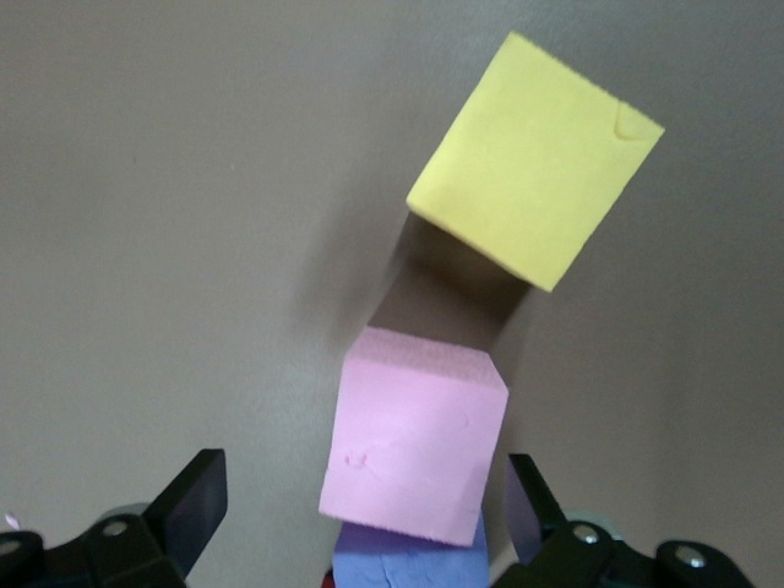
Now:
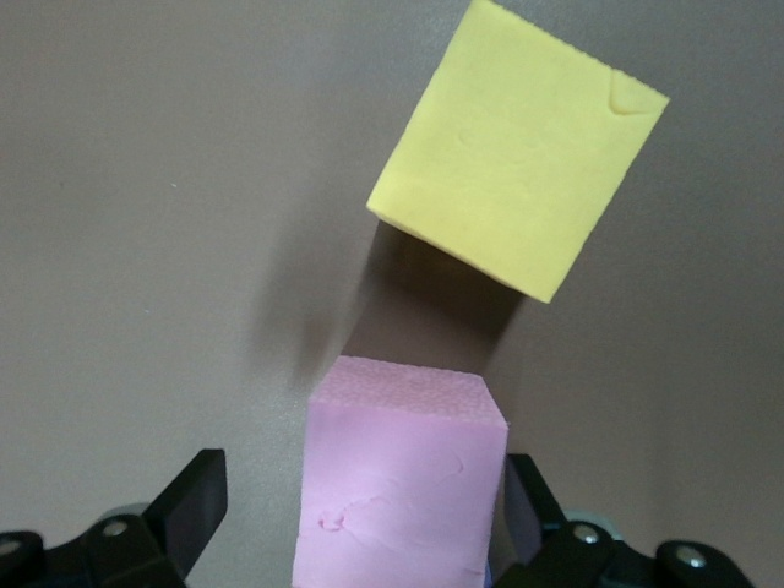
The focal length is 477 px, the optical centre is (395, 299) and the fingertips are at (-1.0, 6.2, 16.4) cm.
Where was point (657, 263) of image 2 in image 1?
[650, 267]
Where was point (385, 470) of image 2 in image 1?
[403, 420]
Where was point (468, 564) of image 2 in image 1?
[466, 502]
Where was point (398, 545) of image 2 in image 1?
[410, 484]
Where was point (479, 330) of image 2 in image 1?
[490, 313]
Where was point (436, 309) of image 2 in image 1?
[454, 292]
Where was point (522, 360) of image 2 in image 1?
[525, 343]
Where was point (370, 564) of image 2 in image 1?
[385, 497]
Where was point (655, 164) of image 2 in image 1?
[656, 180]
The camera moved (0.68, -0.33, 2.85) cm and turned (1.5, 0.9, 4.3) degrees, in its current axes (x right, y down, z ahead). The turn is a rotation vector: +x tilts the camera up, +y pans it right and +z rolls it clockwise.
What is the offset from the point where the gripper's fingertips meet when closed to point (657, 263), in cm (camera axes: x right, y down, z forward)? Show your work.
Match in image 1: (650, 267)
Lens distortion: small
With the camera's turn undone = (650, 267) rotated by (-1.5, -0.9, -4.3) degrees = (637, 261)
Disparity in x = 637 - 657 = -20 px
Pixels from centre = 637 - 395 = 242 px
Depth = (focal length · move right - pixels from centre · move ahead) / disparity = (477 · 0.68 - 242 · 2.85) / (-20) = (324.36 - 689.7) / (-20) = -365.34 / (-20) = 18.3 cm
Right of the camera = (x - centre x) · depth / focal length = (657 - 395) · 18.3 / 477 = 10.1 cm
Down from the camera = (y - centre y) · depth / focal length = (263 - 299) · 18.3 / 477 = -1.4 cm
From the fingertips = (right, down, depth) - fingertips = (10.1, -1.4, 18.3) - (-1.0, 6.2, 16.4) = (11.1, -7.6, 1.9) cm
Between the fingers? no
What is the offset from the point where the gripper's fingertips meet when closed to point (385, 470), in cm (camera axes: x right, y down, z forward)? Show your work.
Match in image 1: (403, 420)
Lens distortion: small
With the camera's turn undone = (403, 420) rotated by (-1.5, -0.9, -4.3) degrees = (405, 433)
Disparity in y = 433 - 470 = -37 px
Pixels from centre = 433 - 299 = 134 px
Depth = (focal length · move down - pixels from centre · move ahead) / disparity = (477 · (-0.33) - 134 · 2.85) / (-37) = (-157.41 - 381.9) / (-37) = -539.31 / (-37) = 14.6 cm
Right of the camera = (x - centre x) · depth / focal length = (385 - 395) · 14.6 / 477 = -0.3 cm
Down from the camera = (y - centre y) · depth / focal length = (470 - 299) · 14.6 / 477 = 5.2 cm
From the fingertips = (right, down, depth) - fingertips = (-0.3, 5.2, 14.6) - (-1.0, 6.2, 16.4) = (0.7, -1.0, -1.8) cm
Between the fingers? maybe
